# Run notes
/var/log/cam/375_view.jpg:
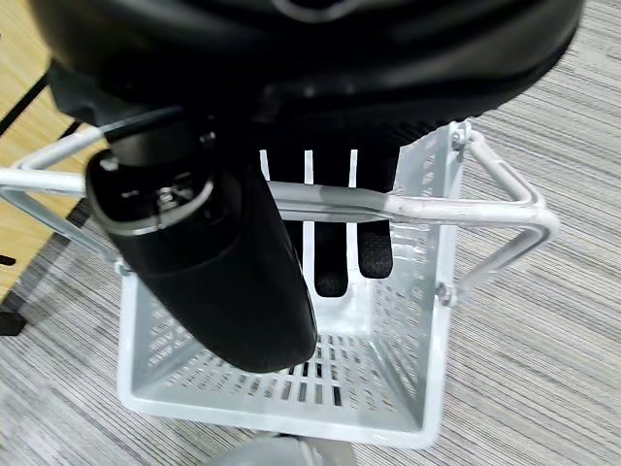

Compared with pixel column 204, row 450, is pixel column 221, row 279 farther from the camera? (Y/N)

N

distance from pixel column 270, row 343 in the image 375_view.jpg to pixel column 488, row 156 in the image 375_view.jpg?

8.5 inches

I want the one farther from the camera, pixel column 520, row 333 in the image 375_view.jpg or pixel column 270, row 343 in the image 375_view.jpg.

Pixel column 520, row 333 in the image 375_view.jpg

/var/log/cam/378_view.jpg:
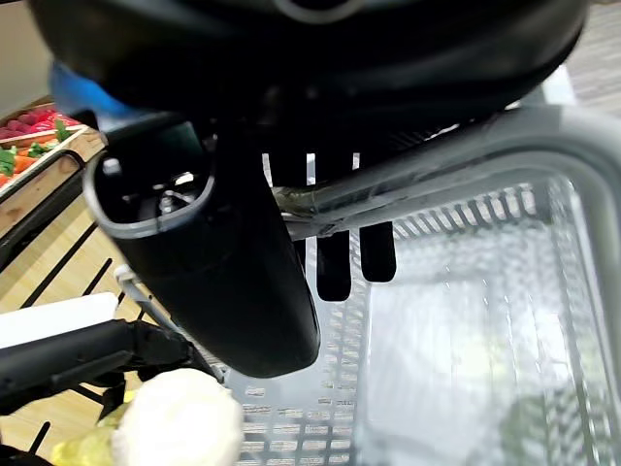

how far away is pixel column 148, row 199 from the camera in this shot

2.1 inches

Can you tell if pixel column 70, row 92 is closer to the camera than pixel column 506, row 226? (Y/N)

Y

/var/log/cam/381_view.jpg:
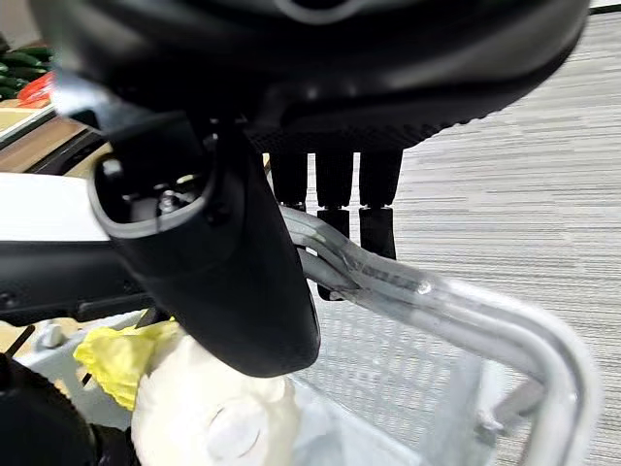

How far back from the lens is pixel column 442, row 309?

3.9 inches

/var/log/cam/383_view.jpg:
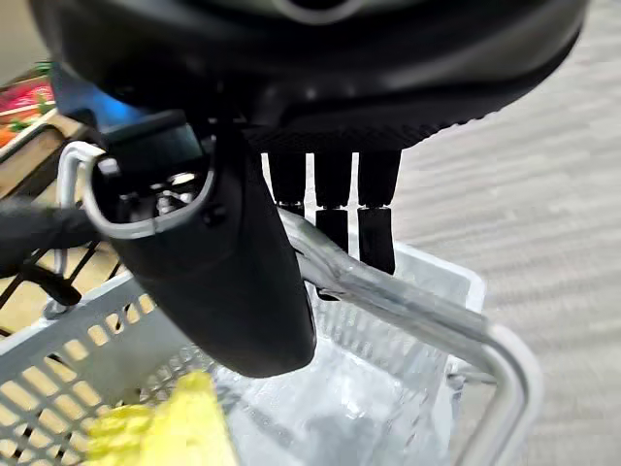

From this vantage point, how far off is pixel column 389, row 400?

14.7 inches

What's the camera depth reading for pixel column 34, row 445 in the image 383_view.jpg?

9.6 inches

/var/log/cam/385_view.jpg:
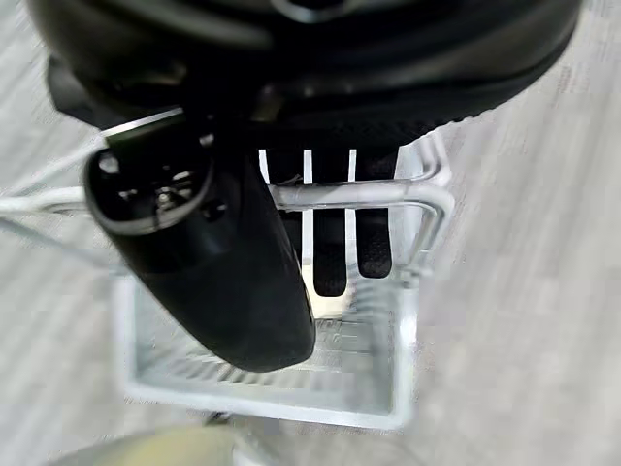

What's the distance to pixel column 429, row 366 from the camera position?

23.4 inches

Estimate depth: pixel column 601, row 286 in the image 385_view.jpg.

24.7 inches

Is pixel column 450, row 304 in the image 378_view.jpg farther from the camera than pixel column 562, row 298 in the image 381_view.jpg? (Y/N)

N

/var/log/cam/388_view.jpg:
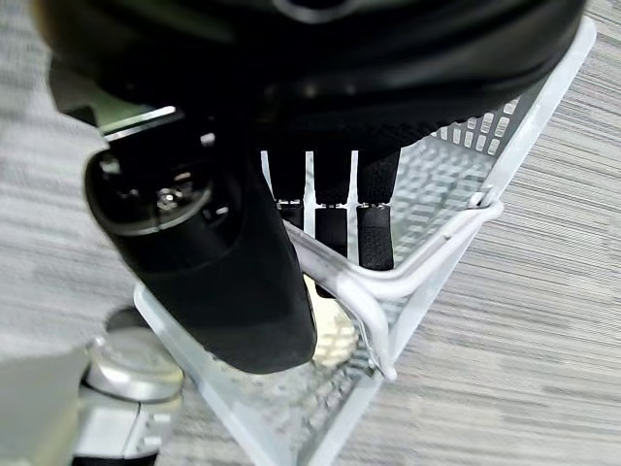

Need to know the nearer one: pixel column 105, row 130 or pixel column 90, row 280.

Pixel column 105, row 130

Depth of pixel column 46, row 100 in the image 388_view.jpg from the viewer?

25.3 inches

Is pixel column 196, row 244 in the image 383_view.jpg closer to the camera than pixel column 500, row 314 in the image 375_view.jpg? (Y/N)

Y

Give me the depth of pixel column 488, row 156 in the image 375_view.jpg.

8.4 inches

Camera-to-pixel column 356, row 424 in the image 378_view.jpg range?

12.5 inches

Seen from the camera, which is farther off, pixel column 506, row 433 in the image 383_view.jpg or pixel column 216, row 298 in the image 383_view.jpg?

Pixel column 506, row 433 in the image 383_view.jpg

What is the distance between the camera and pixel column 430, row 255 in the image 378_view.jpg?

14.4 inches

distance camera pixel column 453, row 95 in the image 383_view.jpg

2.1 inches

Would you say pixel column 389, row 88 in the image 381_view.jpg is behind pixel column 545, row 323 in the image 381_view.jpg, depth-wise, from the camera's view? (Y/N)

N

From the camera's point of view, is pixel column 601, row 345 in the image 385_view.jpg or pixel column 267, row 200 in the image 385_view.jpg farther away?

Pixel column 601, row 345 in the image 385_view.jpg

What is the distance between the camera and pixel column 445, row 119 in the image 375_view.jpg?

2.6 inches

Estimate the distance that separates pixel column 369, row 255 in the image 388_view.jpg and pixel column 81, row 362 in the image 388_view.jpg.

9.0 inches

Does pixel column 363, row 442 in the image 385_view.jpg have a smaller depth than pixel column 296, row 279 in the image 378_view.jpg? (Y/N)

N

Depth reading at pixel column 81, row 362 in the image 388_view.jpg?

8.5 inches

